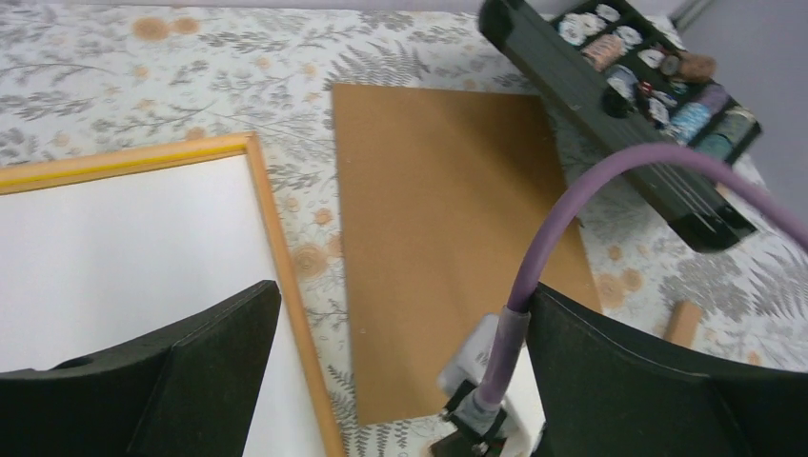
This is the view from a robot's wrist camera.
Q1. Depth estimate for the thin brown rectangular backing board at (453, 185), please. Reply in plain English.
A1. Roughly 513 mm.

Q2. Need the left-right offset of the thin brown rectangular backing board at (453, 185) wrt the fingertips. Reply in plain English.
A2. 61 mm to the right, roughly.

